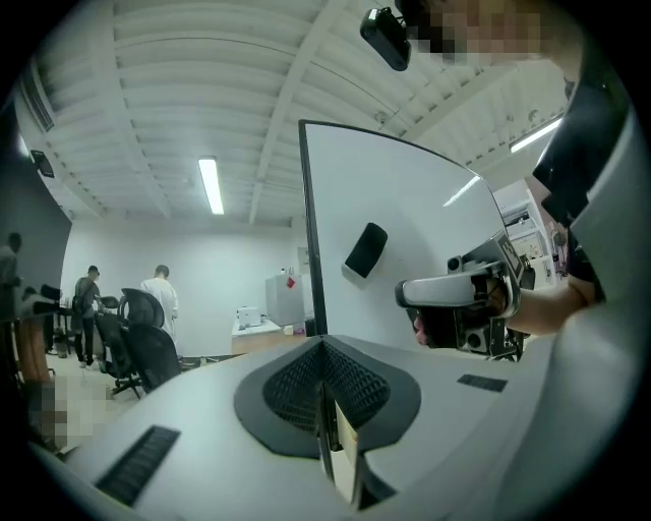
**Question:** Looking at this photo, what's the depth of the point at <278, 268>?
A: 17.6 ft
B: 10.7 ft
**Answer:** B

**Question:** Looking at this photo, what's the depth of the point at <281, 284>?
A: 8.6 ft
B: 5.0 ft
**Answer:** A

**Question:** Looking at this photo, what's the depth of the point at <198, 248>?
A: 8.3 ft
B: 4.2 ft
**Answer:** A

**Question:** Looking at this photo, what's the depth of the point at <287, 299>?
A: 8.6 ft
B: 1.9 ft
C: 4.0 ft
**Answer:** A

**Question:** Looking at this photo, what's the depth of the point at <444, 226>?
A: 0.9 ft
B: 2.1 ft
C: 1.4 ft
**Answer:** C

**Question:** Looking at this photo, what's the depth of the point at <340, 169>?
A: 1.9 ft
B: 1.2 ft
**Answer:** B

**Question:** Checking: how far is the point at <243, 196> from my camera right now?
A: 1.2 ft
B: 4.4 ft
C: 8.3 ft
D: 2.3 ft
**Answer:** C

